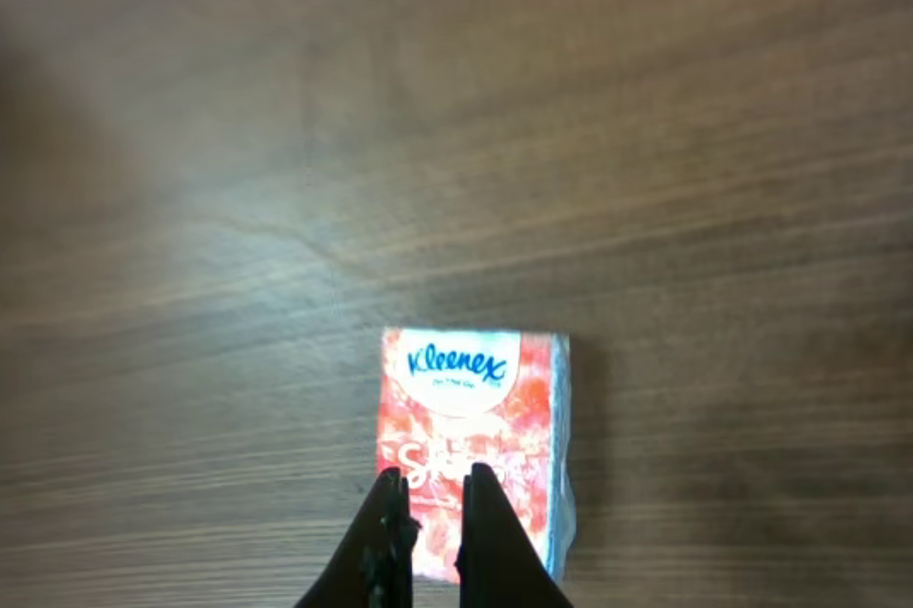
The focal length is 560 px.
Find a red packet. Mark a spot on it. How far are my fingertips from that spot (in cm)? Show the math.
Where the fingertips would meet: at (435, 498), depth ≈ 9.5 cm
Red packet: at (476, 383), depth ≈ 15.3 cm
Ahead = object depth - fingertip depth = 15.3 - 9.5 = 5.8 cm
Right of the fingertips ≈ 1.1 cm
Down from the fingertips ≈ -1.1 cm
Distance = √(ahead² + right² + down²) = √(5.8² + 1.1² + (-1.1)²) = 6.0 cm
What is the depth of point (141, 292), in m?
0.234
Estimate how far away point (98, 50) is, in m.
0.255
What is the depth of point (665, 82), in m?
0.173
